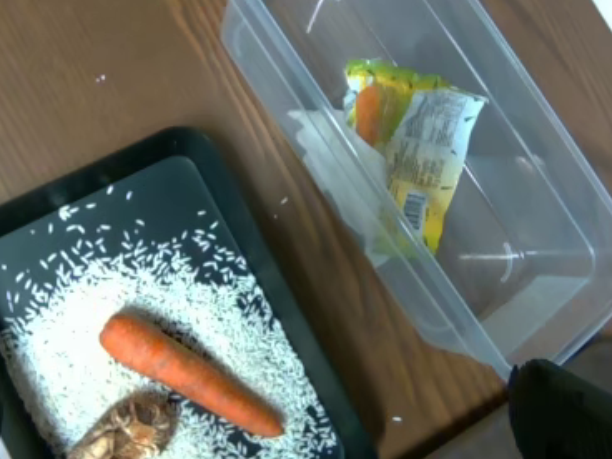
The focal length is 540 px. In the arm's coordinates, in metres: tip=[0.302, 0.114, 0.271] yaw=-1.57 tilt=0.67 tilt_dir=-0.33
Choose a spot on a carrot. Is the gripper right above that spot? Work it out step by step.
Carrot: pixel (137, 343)
Where the gripper would land: (152, 318)
Gap right in the picture ≈ -0.010 m
Gap up in the picture ≈ -0.014 m
Picture right, in the arm's axes = (cos(yaw), sin(yaw)) = (cos(-1.57), sin(-1.57)) = (0.001, -1.000)
Picture up, in the arm's axes = (-sin(yaw), cos(yaw)) = (1.000, 0.001)
Move = gap right × picture right + gap up × picture up = -0.010 × (0.001, -1.000) + (-0.014) × (1.000, 0.001) = (-0.014, 0.010) m
New position = tip + move = (0.302, 0.114) + (-0.014, 0.010) = (0.288, 0.124) m
Length of the move = √((-0.014)² + 0.010²) = 0.017 m
Lined up (within 0.02 m)? 0.017 < 0.02, so yes
